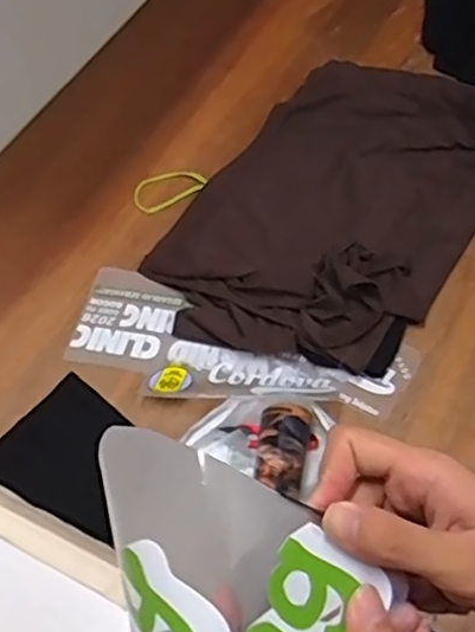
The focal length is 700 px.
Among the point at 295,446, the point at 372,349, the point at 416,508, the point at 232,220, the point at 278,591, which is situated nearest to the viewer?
the point at 278,591

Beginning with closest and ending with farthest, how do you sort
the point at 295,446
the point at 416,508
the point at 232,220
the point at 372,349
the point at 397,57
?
the point at 416,508 < the point at 295,446 < the point at 372,349 < the point at 232,220 < the point at 397,57

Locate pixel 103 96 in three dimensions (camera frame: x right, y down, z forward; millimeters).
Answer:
(-247, -411, 1308)

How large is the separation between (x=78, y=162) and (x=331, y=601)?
103.7cm

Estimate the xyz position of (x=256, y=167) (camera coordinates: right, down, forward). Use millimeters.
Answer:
(30, -226, 1046)

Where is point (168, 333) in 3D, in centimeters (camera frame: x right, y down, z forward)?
(-8.9, 2.1, 94.3)

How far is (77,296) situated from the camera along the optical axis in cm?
99.9

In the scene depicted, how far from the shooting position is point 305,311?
889 mm

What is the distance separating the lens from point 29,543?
64.9cm

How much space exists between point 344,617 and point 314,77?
98.1 cm

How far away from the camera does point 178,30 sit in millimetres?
1365

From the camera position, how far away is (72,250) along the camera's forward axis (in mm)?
1055

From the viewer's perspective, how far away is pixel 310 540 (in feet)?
0.954

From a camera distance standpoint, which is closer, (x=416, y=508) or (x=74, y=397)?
(x=416, y=508)

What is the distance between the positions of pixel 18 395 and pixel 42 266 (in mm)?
217

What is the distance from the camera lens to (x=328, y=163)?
1019 mm

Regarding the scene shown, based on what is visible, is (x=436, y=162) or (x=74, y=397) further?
(x=436, y=162)

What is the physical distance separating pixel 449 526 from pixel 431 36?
1237 mm

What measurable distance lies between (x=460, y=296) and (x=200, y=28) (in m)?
0.812

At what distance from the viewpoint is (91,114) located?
4.239ft

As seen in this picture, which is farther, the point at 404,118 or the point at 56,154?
the point at 56,154

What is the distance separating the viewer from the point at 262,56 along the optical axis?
3.809 ft

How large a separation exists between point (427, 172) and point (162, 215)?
39.6 centimetres
